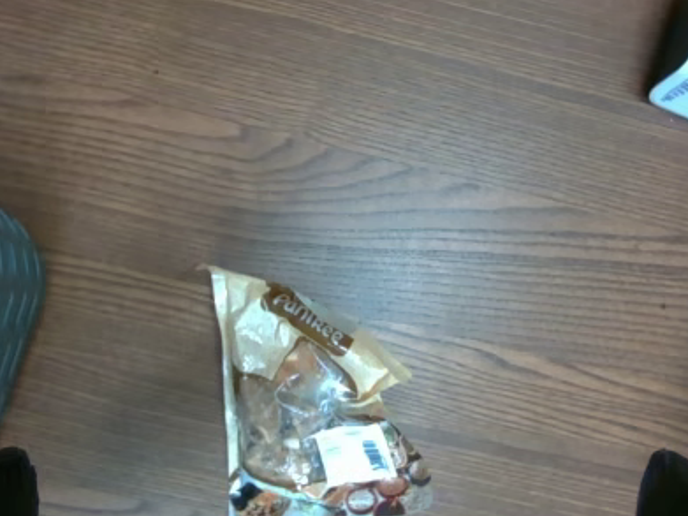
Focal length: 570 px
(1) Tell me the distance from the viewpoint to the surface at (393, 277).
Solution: approximately 0.436 m
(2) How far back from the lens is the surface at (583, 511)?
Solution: approximately 0.445 m
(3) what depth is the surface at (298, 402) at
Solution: approximately 0.387 m
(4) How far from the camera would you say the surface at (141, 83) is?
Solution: approximately 0.421 m
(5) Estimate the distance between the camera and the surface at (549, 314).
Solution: approximately 0.450 m
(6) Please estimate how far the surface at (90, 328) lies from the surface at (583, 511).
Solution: approximately 0.403 m
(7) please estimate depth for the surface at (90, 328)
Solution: approximately 0.408 m
